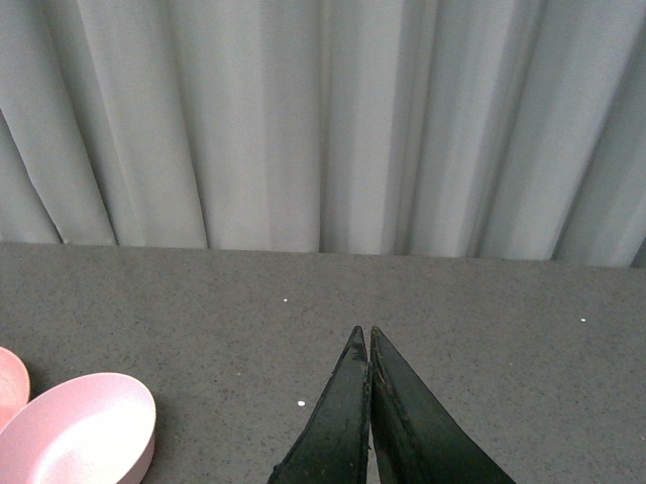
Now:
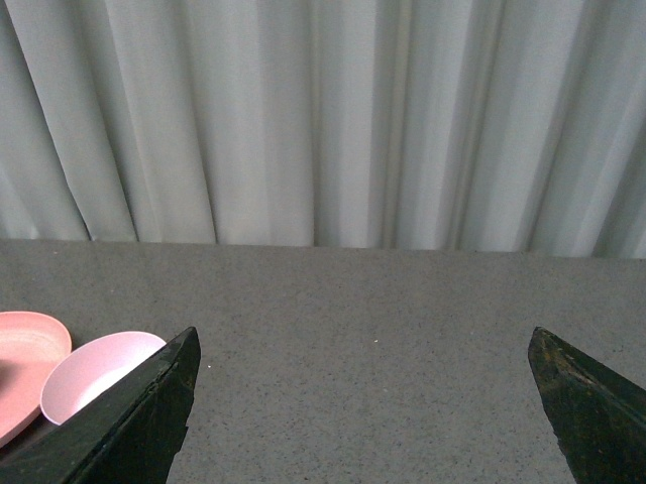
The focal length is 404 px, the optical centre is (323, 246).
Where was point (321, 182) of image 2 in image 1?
[329, 179]
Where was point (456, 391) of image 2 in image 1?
[503, 445]
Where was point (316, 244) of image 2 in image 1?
[322, 250]
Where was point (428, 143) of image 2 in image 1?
[455, 137]
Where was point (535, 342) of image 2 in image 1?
on the gripper
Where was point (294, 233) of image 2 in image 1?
[297, 237]
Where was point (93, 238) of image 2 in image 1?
[65, 241]
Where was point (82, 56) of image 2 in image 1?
[40, 25]
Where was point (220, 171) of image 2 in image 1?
[212, 167]
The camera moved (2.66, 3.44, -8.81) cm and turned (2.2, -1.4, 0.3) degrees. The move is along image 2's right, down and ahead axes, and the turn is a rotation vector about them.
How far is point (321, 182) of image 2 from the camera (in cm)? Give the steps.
In image 1: (329, 179)
Lens distortion: small
Corrected for the turn = (329, 179) rotated by (-2.2, 1.4, -0.3) degrees = (339, 195)
Parallax in x = 339 - 321 = 18 px
Pixels from centre = 339 - 323 = 16 px
Depth = (focal length * move right - pixels from centre * move ahead) / parallax = (404 * 2.66 - 16 * (-8.81)) / 18 = (1074.64 - (-140.96)) / 18 = 1215.6 / 18 = 67.5 cm
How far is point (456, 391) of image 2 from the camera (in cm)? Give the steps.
In image 1: (503, 445)
Lens distortion: small
Corrected for the turn = (503, 445) rotated by (-2.2, 1.4, -0.3) degrees = (520, 466)
Parallax in y = 466 - 391 = 75 px
Pixels from centre = 466 - 246 = 220 px
Depth = (focal length * move down - pixels from centre * move ahead) / parallax = (404 * 3.44 - 220 * (-8.81)) / 75 = (1389.76 - (-1938.2)) / 75 = 3327.96 / 75 = 44.4 cm
